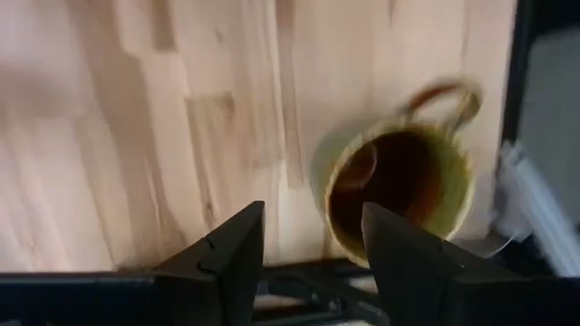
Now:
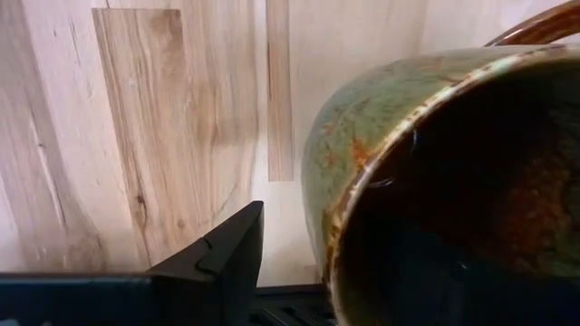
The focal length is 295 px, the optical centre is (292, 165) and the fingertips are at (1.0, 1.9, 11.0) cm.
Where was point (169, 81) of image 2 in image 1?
[228, 136]
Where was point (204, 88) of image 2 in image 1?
[247, 135]
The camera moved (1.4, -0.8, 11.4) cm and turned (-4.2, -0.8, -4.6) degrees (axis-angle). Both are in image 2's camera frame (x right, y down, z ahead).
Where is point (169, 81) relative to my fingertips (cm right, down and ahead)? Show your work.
Match in image 1: (228, 136)
Lens distortion: small
With the camera's turn undone = (228, 136) rotated by (4.2, 0.8, 4.6) degrees = (235, 109)
Disparity in x = 235 - 169 = 66 px
Pixels from centre = 235 - 292 = -57 px
Depth = (focal length * move right - pixels from centre * move ahead) / disparity = (295 * 1.4 - (-57) * 11.4) / 66 = (413 - (-649.8)) / 66 = 1062.8 / 66 = 16.1 cm
Right of the camera = (x - centre x) * depth / focal length = (169 - 292) * 16.1 / 295 = -6.7 cm
Down from the camera = (y - centre y) * depth / focal length = (81 - 165) * 16.1 / 295 = -4.6 cm
From the fingertips = (right, down, depth) - fingertips = (-6.7, -4.6, 16.1) - (1.0, 1.9, 11.0) = (-7.7, -6.5, 5.1) cm
If I closed now, would that point be between the fingertips? no
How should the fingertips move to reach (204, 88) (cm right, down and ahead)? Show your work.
Match in image 1: (247, 135)
Lens distortion: small
With the camera's turn undone = (247, 135) rotated by (4.2, 0.8, 4.6) degrees = (254, 110)
Disparity in x = 254 - 204 = 50 px
Pixels from centre = 254 - 292 = -38 px
Depth = (focal length * move right - pixels from centre * move ahead) / disparity = (295 * 1.4 - (-38) * 11.4) / 50 = (413 - (-433.2)) / 50 = 846.2 / 50 = 16.9 cm
Right of the camera = (x - centre x) * depth / focal length = (204 - 292) * 16.9 / 295 = -5.0 cm
Down from the camera = (y - centre y) * depth / focal length = (88 - 165) * 16.9 / 295 = -4.4 cm
From the fingertips = (right, down, depth) - fingertips = (-5.0, -4.4, 16.9) - (1.0, 1.9, 11.0) = (-6.0, -6.3, 5.9) cm
If I closed now, would that point be between the fingertips? no
